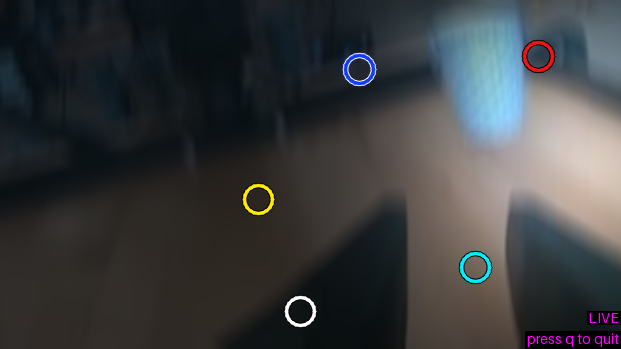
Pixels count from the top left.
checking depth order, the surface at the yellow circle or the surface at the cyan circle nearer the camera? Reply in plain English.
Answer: The surface at the cyan circle, by the look of it.
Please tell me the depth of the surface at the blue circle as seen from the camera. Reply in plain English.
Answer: About 813 millimetres.
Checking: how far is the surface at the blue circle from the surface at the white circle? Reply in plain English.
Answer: Around 763 millimetres, point to point.
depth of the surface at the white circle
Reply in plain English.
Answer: Its depth is about 67 millimetres.
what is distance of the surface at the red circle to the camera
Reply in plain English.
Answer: Depth: 699 millimetres.
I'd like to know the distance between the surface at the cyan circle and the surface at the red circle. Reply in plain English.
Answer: Estimated: 398 millimetres.
